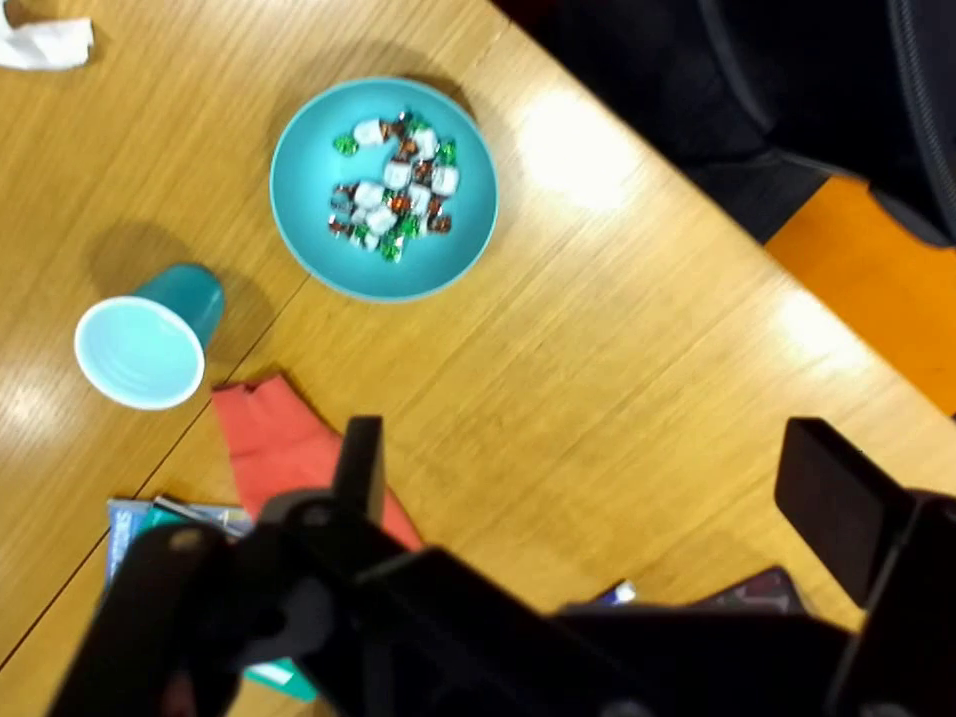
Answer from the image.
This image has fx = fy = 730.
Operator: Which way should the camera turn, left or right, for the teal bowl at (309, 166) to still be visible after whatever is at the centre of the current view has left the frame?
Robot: left
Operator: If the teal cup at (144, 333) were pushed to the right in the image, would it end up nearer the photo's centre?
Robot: yes
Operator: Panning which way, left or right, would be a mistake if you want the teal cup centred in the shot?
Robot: right
